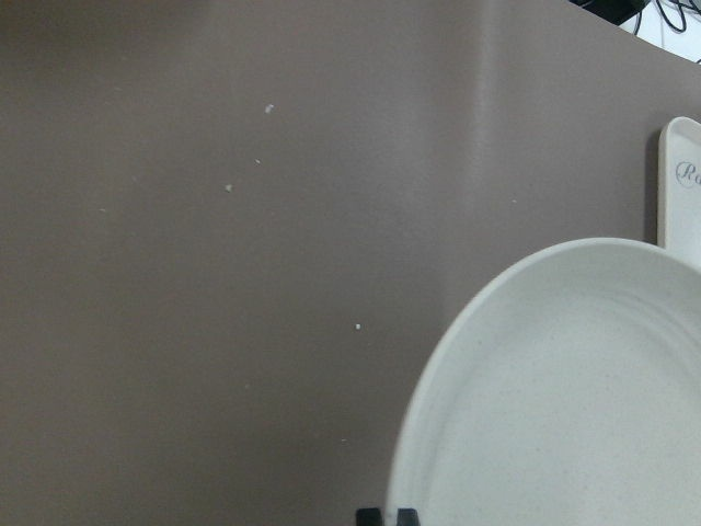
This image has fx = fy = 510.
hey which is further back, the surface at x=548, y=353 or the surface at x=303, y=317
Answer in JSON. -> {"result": "surface at x=303, y=317"}
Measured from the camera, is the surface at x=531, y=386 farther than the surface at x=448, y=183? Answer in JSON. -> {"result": false}
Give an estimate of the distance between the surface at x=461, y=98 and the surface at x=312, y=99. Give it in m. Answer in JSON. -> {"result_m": 0.119}
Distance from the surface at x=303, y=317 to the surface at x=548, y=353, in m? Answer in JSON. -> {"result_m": 0.142}
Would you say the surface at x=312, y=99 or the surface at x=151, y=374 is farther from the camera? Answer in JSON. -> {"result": "surface at x=312, y=99"}
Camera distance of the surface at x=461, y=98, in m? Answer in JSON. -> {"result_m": 0.380}
